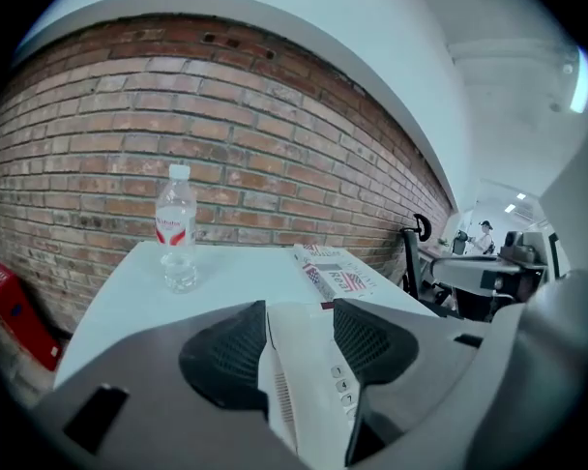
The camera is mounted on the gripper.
Prompt: I want to know how far the spot at pixel <279, 159> is from the camera. (Unit: inches) Tell me briefly.
Response: Its depth is about 16.5 in.

Prompt: Which is closest to the camera between the handset located at <294, 337> and the spot at pixel <317, 97>? Tell me briefly.
Response: The handset located at <294, 337>, I think.

Prompt: Of the spot at pixel <219, 240> and the spot at pixel <323, 343>, which sits deeper in the scene? Tell me briefly.
Response: The spot at pixel <219, 240>.

Prompt: For the log: distance between the spot at pixel <317, 97> and the handset located at <294, 337>? (Unit: inches) Tell me briefly.
Response: Somewhere around 25.1 in.

